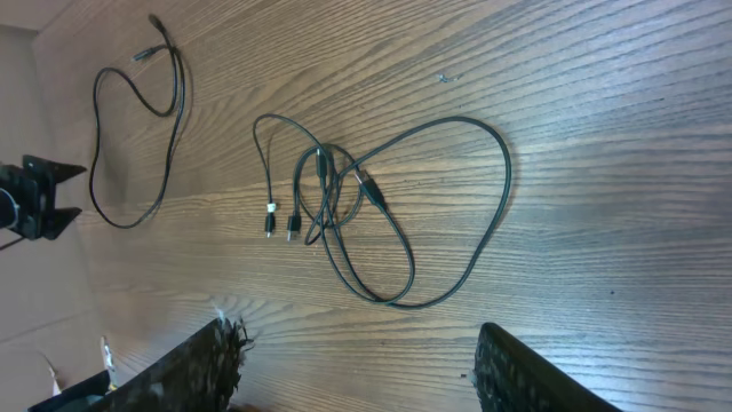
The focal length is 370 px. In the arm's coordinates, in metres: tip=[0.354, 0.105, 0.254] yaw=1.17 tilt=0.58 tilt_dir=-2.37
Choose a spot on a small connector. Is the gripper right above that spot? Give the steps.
Small connector: at (295, 221)
Going straight down, the gripper lands at: (523, 189)
Error right in the image ~ -0.256 m
Error up in the image ~ -0.065 m
Image right, in the arm's axes = (cos(yaw), sin(yaw)) = (cos(1.17), sin(1.17)) = (0.390, 0.921)
Image up, in the arm's axes = (-sin(yaw), cos(yaw)) = (-0.921, 0.390)
Move = error right * image right + error up * image up = -0.256 * (0.390, 0.921) + (-0.065) * (-0.921, 0.390) = (-0.040, -0.261) m
Target = tip + move = (0.354, 0.105) + (-0.040, -0.261) = (0.314, -0.156) m
Distance to move = sqrt((-0.040)**2 + (-0.261)**2) = 0.264 m
Lined up (within 0.02 m)? 0.264 >= 0.02, so no
